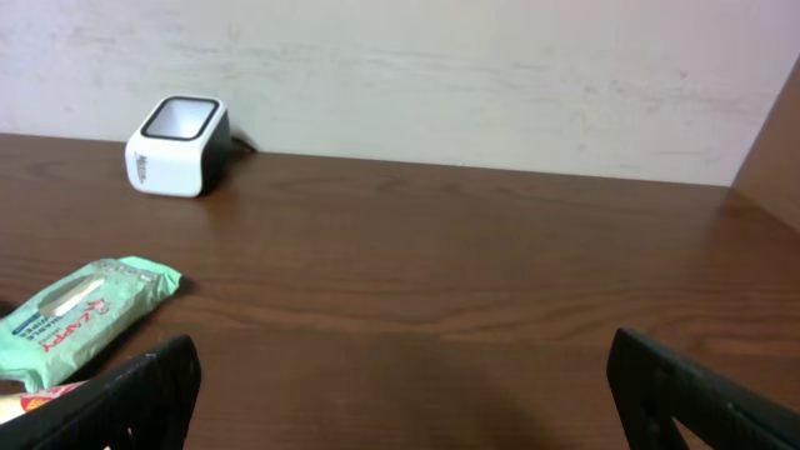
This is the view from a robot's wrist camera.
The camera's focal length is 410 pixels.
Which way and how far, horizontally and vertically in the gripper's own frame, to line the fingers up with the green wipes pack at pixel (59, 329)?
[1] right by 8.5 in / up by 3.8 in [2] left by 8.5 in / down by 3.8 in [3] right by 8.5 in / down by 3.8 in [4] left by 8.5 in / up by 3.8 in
[2]
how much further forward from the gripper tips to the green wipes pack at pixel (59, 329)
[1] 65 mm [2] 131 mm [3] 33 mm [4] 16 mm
[2]
